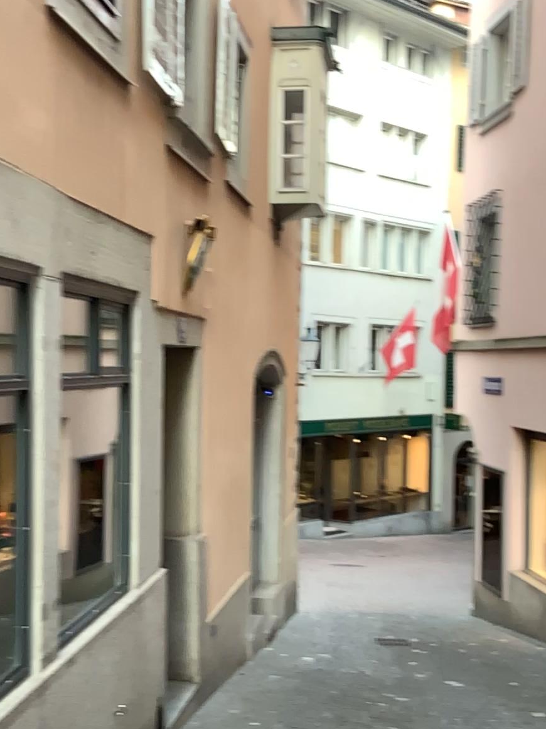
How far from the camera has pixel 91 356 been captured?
475 cm

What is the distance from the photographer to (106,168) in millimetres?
4799

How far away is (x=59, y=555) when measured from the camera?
4.40 m

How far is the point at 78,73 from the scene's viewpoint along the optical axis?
14.7ft

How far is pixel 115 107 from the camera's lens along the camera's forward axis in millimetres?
4939

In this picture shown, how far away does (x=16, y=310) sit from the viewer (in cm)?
398
